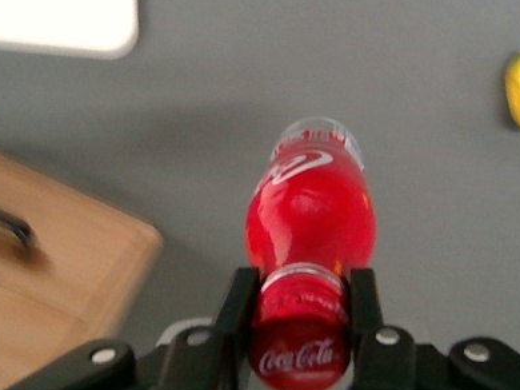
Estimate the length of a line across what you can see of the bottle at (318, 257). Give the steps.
Actual size ~ 4.1 cm
Endpoints: (250, 257), (370, 257)
Size in pixels = 370 - 250 = 120 px
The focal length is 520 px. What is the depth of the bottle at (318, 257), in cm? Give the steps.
Distance from the camera = focal length * actual size / size in pixels = 520 * 4.1 / 120 = 17.8 cm
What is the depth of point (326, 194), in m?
0.177
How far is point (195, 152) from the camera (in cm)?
57.2
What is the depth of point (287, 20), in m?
0.522
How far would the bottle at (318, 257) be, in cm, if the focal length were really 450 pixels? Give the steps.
Distance from the camera = focal length * actual size / size in pixels = 450 * 4.1 / 120 = 15.4 cm
